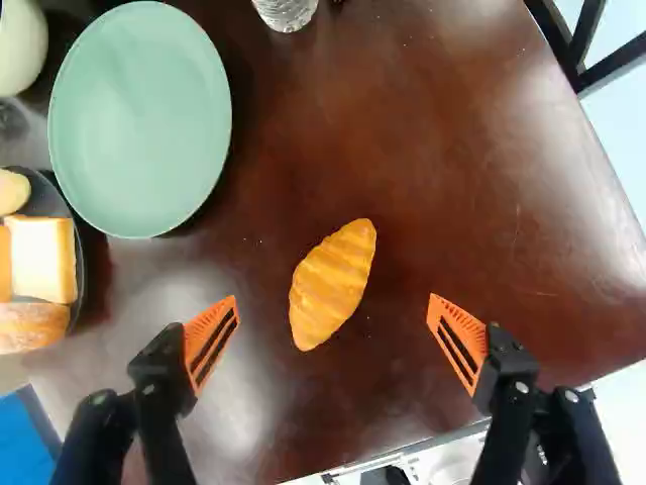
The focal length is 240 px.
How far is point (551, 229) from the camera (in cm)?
20.9
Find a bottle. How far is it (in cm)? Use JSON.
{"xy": [286, 15], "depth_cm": 21.3}
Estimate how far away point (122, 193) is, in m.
0.277
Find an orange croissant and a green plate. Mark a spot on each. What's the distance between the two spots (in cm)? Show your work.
Orange croissant: at (330, 278), depth ~ 20.8 cm
Green plate: at (139, 118), depth ~ 26.6 cm
Gap in the image plane ~ 27.6 cm
Depth gap = 26.6 - 20.8 = 5.8 cm
Distance = sqrt(gap in the image plane**2 + depth gap**2) = sqrt(27.6**2 + 5.8**2) = 28.2 cm
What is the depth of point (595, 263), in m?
0.205
